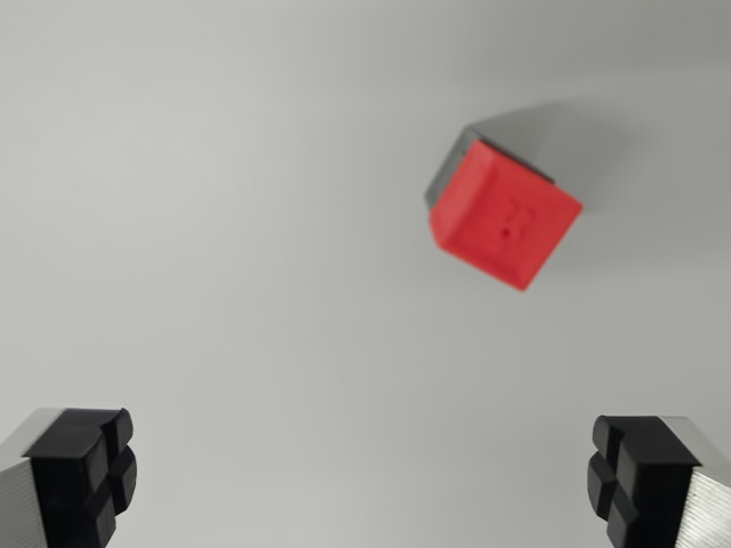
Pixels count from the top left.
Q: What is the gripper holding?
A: The gripper isn't holding anything.
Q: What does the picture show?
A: A red cube-shaped object with a grey part beneath it sits on a plain pale grey surface, with two black-tipped gripper fingers at the lower corners.
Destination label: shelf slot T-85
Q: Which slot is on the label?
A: The label gives slot T-85.
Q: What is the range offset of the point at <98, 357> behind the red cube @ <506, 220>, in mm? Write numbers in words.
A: One hundred forty-two millimetres.
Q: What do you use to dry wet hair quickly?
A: A hair dryer
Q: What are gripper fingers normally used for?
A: They are used for grasping and holding objects.
